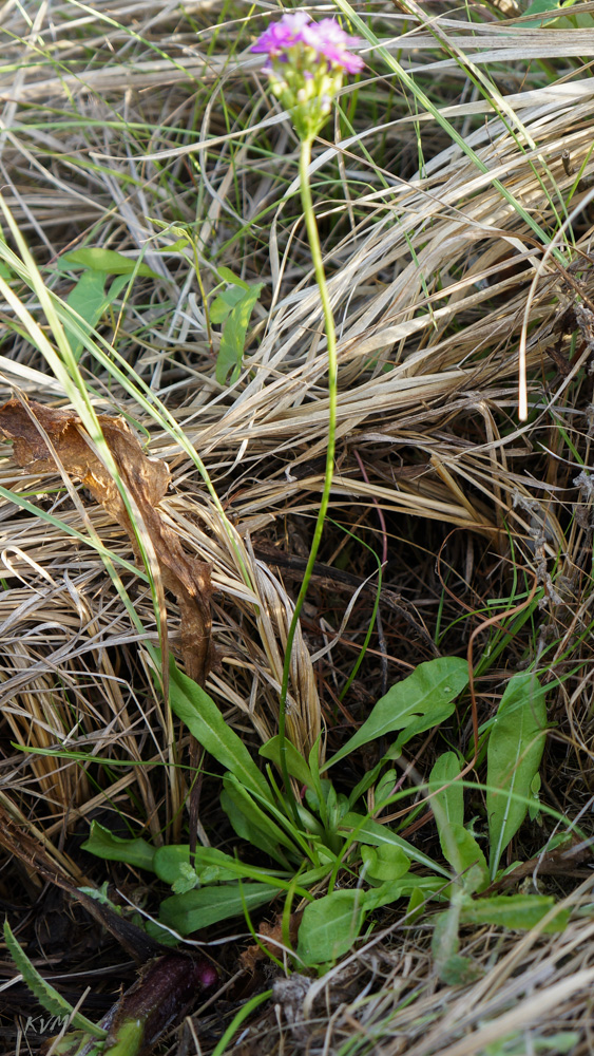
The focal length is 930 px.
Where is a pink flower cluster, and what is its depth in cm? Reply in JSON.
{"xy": [312, 39], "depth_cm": 23.7}
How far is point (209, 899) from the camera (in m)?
0.352
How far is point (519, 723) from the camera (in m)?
0.353
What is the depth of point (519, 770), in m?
0.346
